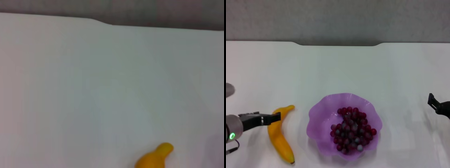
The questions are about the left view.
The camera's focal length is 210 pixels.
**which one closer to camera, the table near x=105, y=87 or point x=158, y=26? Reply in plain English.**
Looking at the table near x=105, y=87 and point x=158, y=26, what sits nearer the lens is the table near x=105, y=87.

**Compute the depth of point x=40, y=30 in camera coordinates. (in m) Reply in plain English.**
The image puts point x=40, y=30 at a depth of 0.435 m.

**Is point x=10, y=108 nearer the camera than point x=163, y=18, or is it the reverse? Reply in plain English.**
Point x=10, y=108 and point x=163, y=18 differ in depth, and the closer of them is point x=10, y=108.

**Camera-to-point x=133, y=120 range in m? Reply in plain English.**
The camera depth at point x=133, y=120 is 0.316 m.

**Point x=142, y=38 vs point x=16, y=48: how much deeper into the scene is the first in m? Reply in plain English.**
The difference in camera distance, point x=142, y=38 minus point x=16, y=48, is 0.088 m.

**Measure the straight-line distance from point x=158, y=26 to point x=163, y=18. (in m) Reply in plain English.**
A straight line from point x=158, y=26 to point x=163, y=18 would be 0.027 m long.

